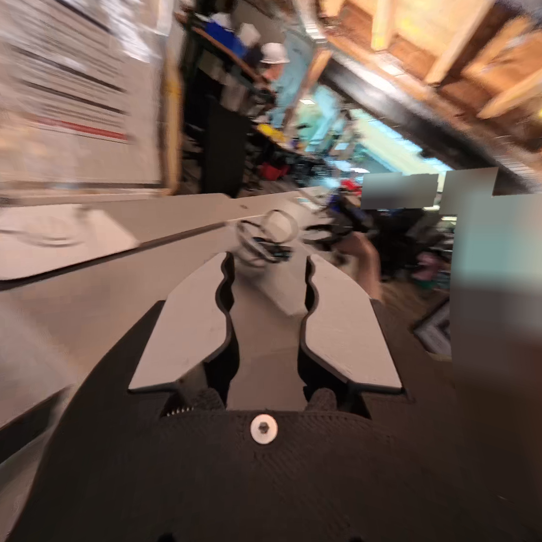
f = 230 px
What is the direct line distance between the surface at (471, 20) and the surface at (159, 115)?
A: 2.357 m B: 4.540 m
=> B
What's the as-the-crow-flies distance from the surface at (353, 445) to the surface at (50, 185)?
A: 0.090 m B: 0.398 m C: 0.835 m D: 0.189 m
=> B
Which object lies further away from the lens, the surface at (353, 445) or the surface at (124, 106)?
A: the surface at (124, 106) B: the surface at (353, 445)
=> A
